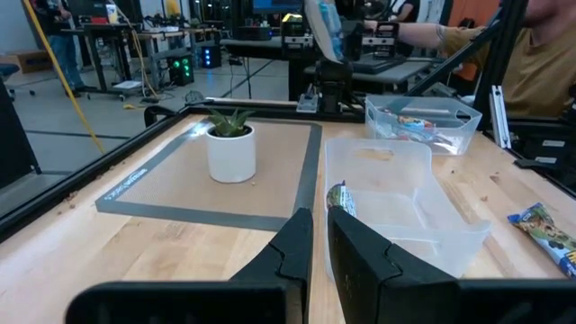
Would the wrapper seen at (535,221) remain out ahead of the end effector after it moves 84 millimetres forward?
Yes
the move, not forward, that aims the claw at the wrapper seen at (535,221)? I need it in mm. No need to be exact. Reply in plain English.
Move 279 millimetres to the right and 125 millimetres down to align with the wrapper seen at (535,221).
